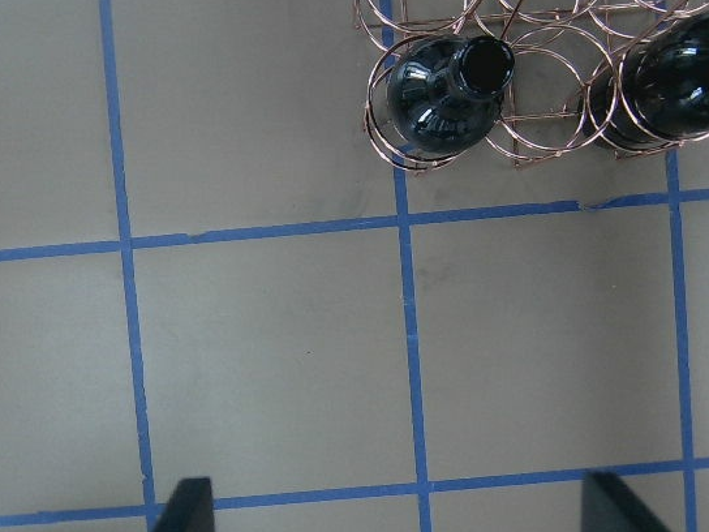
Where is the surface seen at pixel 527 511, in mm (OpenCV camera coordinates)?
(154, 219, 542)

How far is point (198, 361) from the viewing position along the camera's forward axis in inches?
21.00

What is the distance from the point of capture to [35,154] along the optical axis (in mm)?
523

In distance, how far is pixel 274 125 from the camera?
20.61 inches

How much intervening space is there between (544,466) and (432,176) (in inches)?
10.81

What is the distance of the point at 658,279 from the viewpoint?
0.533 meters

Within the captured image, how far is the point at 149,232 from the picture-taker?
1.731 ft

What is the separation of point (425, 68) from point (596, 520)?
0.908 feet

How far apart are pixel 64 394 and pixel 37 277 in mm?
106

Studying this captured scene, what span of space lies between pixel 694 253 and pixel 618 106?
18.1 cm

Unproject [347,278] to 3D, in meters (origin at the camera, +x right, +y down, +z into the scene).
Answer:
(-0.006, 0.011, 0.531)

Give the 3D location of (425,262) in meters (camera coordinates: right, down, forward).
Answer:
(0.062, -0.003, 0.530)

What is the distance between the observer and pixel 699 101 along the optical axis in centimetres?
36.5

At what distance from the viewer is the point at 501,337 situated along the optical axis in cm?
53.4

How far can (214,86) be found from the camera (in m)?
0.521

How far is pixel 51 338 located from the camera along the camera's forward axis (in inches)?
20.94

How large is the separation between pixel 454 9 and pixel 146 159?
11.61 inches

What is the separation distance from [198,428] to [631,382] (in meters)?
0.384
